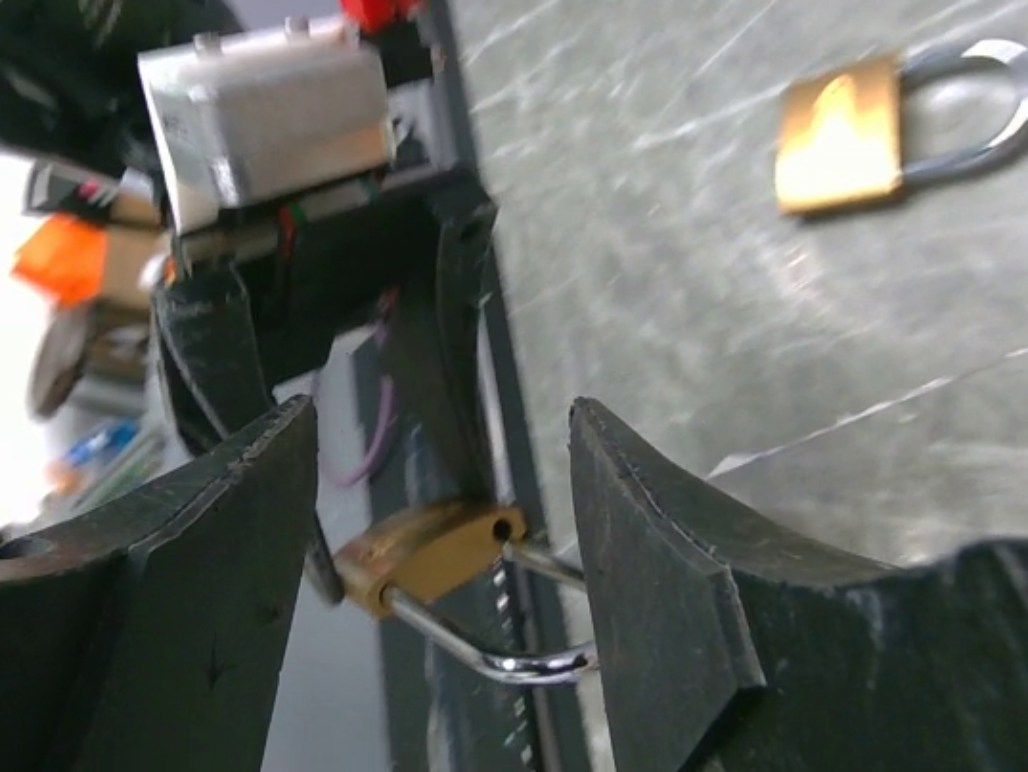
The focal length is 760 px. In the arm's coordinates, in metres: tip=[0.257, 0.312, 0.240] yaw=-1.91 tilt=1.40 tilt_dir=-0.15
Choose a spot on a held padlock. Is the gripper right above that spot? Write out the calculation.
Held padlock: at (418, 554)
Spot straight below the gripper: (896, 536)
Gap right in the image ≈ -0.078 m
Gap up in the image ≈ -0.015 m
Image right, in the arm's axes = (cos(yaw), sin(yaw)) = (cos(-1.91), sin(-1.91)) = (-0.333, -0.943)
Image up, in the arm's axes = (-sin(yaw), cos(yaw)) = (0.943, -0.333)
Move = gap right × image right + gap up × image up = -0.078 × (-0.333, -0.943) + (-0.015) × (0.943, -0.333) = (0.012, 0.079) m
Target = tip + move = (0.257, 0.312) + (0.012, 0.079) = (0.269, 0.391) m
Distance to move = √(0.012² + 0.079²) = 0.080 m
Lined up (within 0.02 m)? 0.080 ≥ 0.02, so no
